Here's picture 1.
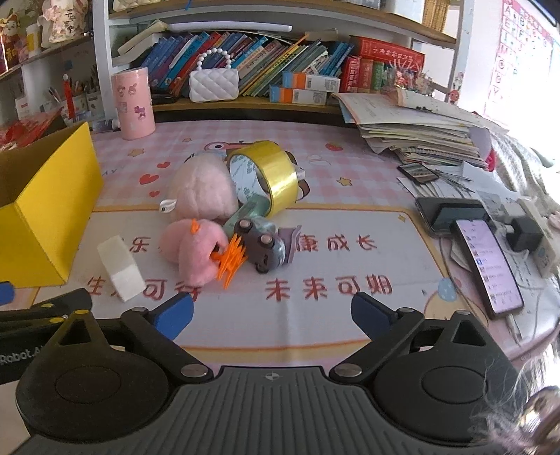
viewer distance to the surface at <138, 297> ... 232 millimeters
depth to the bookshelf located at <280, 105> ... 599 millimeters
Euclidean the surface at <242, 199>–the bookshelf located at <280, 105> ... 400 millimeters
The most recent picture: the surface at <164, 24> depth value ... 495 millimeters
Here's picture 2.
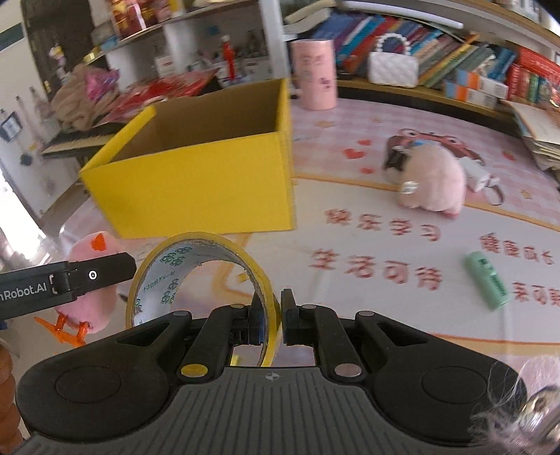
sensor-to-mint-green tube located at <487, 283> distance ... 187 millimeters
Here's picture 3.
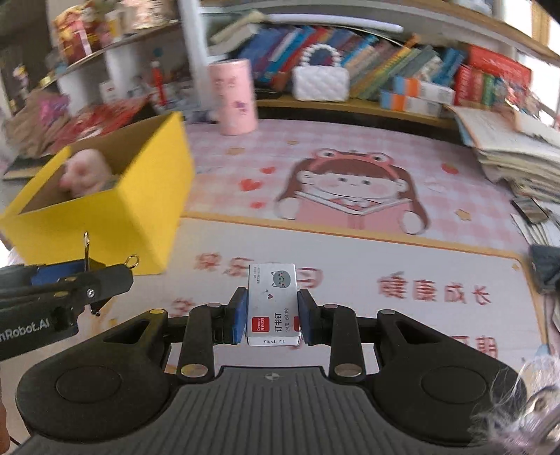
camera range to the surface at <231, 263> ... 280 millimeters
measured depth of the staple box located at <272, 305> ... 125 millimeters
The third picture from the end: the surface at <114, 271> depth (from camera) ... 204 millimeters
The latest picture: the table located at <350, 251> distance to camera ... 275 millimeters
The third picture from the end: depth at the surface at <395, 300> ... 243 millimeters
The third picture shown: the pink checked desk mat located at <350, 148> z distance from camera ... 452 millimeters
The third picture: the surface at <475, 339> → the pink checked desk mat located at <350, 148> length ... 381 millimeters
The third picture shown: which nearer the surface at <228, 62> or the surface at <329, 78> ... the surface at <228, 62>
